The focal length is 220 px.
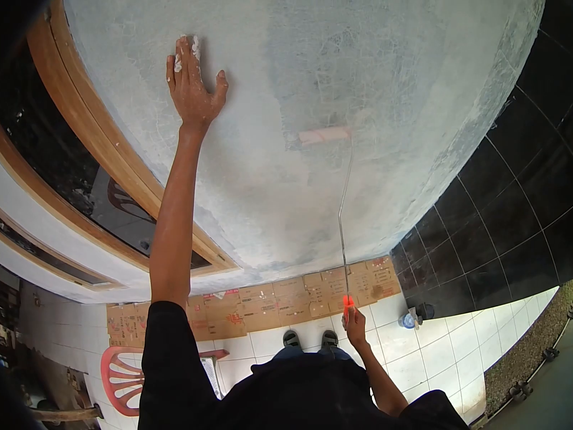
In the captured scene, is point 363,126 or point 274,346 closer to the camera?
point 363,126

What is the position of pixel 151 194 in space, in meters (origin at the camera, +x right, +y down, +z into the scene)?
(-0.361, -0.055, 0.505)

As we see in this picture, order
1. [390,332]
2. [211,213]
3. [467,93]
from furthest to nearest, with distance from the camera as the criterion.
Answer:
[390,332] → [211,213] → [467,93]

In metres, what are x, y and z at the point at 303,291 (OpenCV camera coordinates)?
(0.118, 0.553, 1.533)

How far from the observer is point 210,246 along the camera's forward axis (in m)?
0.880

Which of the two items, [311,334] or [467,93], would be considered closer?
[467,93]

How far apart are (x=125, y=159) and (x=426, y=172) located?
3.083ft

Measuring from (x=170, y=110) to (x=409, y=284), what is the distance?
1643 mm

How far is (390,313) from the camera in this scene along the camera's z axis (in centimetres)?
138.2

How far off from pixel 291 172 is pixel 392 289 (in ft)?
4.507

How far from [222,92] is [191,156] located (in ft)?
0.365

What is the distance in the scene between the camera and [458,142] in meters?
0.551

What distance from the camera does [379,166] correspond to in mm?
610

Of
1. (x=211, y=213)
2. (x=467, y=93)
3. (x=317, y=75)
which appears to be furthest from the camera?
(x=211, y=213)

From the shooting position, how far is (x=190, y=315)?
1532 mm

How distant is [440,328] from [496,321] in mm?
712

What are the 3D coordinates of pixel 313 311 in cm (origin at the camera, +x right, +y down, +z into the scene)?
(18.4, 69.3, 146.3)

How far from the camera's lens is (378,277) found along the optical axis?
153.7cm

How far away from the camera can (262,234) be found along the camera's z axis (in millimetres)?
855

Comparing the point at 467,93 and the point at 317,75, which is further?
the point at 467,93

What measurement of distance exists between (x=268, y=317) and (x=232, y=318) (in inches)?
11.04

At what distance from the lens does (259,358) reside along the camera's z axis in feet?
4.316

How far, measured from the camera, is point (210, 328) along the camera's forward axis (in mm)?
1473
